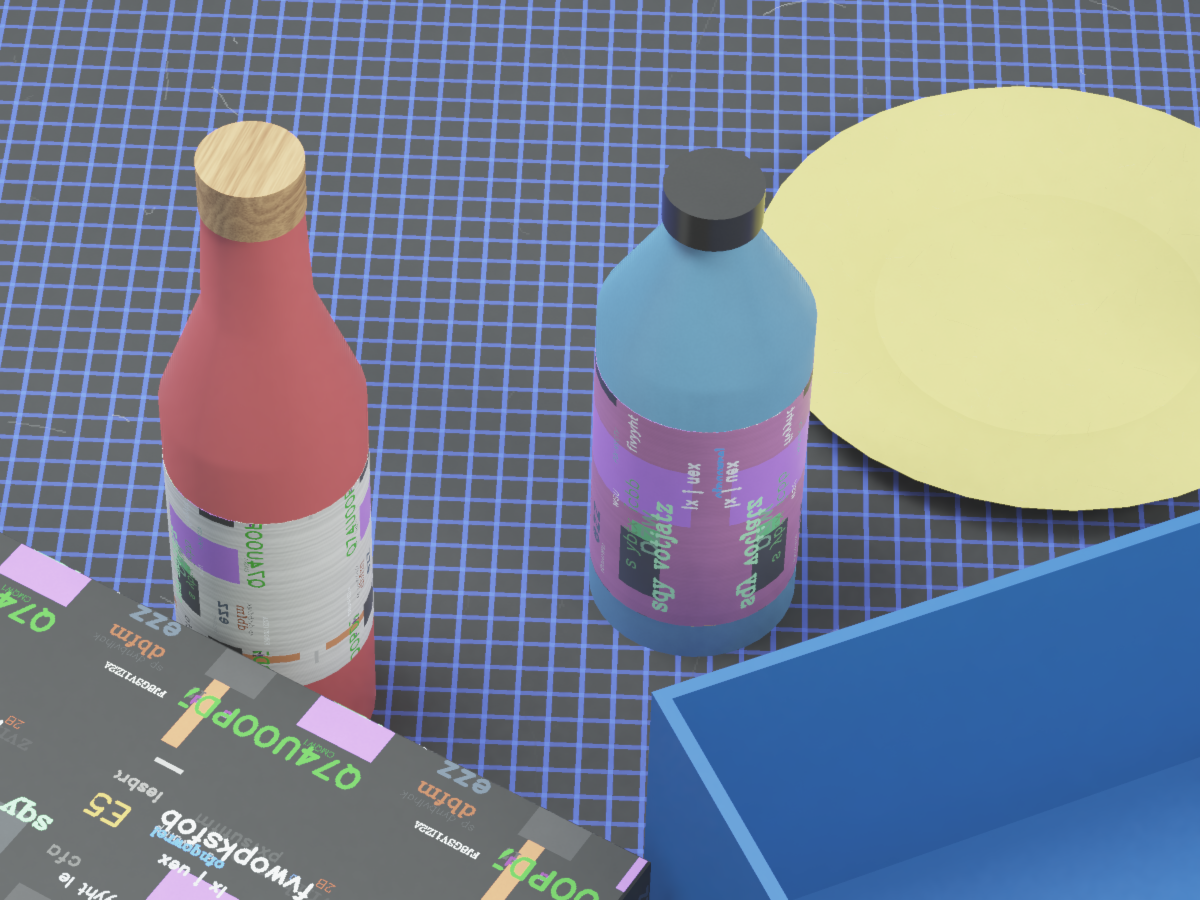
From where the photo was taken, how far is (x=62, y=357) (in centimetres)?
141.2

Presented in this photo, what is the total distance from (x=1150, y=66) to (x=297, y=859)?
0.501m

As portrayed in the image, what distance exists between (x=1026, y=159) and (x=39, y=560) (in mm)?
401

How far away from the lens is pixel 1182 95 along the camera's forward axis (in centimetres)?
151.0

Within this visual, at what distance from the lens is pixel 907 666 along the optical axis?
1202 millimetres

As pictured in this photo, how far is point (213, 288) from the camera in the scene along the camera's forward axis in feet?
3.831

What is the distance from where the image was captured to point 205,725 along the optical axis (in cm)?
122.7

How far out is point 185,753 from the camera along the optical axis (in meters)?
1.220

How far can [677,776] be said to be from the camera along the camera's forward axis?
3.829 ft

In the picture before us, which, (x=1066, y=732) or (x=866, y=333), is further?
(x=866, y=333)

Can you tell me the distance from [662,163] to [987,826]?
0.309 metres

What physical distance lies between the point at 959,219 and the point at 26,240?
0.321m

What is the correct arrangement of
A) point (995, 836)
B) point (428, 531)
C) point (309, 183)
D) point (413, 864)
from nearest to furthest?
point (413, 864) < point (995, 836) < point (428, 531) < point (309, 183)

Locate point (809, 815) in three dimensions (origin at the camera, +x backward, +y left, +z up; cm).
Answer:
(-123.5, -6.1, -10.7)

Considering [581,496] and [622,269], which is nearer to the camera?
[622,269]

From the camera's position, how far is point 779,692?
1.185 m

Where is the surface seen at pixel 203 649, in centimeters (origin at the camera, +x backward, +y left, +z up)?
(-124.6, 11.7, -5.9)
